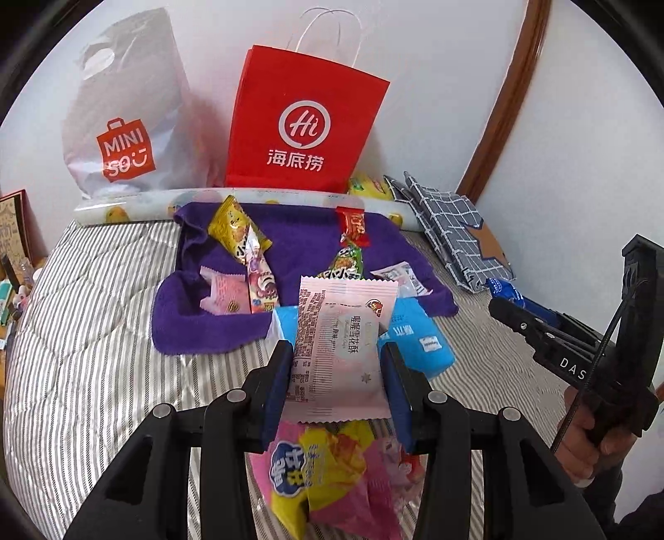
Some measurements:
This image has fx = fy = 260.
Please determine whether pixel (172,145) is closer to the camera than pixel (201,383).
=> No.
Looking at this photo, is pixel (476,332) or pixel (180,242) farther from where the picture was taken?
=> Pixel (476,332).
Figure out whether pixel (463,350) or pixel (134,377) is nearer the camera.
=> Pixel (134,377).
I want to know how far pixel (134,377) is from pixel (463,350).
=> 38.2 cm.
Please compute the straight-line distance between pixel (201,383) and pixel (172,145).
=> 30.9 cm.
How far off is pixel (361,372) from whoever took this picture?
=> 10.9 cm.
